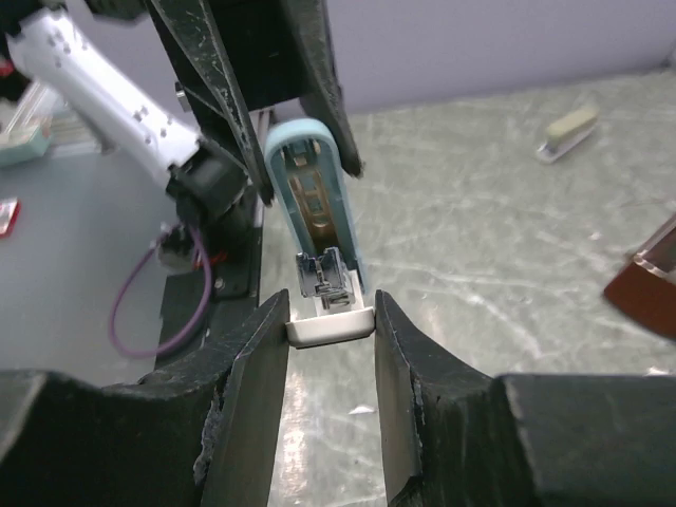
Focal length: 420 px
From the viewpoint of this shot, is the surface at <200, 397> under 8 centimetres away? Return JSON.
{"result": true}
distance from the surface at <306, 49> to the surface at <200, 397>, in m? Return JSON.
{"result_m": 0.142}
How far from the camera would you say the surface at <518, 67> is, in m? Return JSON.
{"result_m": 0.728}
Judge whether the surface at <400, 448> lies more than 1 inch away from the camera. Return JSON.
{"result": true}
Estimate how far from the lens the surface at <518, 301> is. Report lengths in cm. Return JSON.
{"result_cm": 48.3}
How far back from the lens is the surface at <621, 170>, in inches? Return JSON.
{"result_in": 23.0}
